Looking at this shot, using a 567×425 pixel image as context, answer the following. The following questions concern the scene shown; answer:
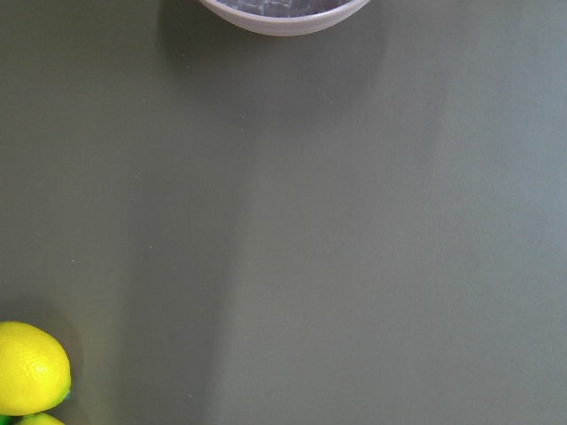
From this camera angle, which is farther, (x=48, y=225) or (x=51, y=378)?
(x=48, y=225)

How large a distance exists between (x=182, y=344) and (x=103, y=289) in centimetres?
8.7

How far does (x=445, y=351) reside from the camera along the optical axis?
0.36 metres

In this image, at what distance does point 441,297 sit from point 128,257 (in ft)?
0.93

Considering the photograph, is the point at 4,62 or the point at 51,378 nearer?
the point at 51,378

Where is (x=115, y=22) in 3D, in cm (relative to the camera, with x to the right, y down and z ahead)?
(-15.1, -16.9, 36.6)

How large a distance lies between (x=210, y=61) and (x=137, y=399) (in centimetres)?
31.1

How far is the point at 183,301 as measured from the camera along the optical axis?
1.205 ft

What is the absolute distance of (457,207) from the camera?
364 mm

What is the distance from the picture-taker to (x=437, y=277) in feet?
1.20

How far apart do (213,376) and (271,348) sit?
2.27 inches

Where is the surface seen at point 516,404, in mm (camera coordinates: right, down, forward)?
(208, 173, 364)

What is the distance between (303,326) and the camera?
366 mm

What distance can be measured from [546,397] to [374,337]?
0.535ft

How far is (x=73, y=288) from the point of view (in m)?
0.37

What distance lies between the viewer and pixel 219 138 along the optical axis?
36.6 cm

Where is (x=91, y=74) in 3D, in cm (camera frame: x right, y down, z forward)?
(-17.3, -12.2, 36.6)

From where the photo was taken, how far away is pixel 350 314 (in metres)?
0.37

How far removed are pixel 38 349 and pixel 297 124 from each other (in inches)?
11.34

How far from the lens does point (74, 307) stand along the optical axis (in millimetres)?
368
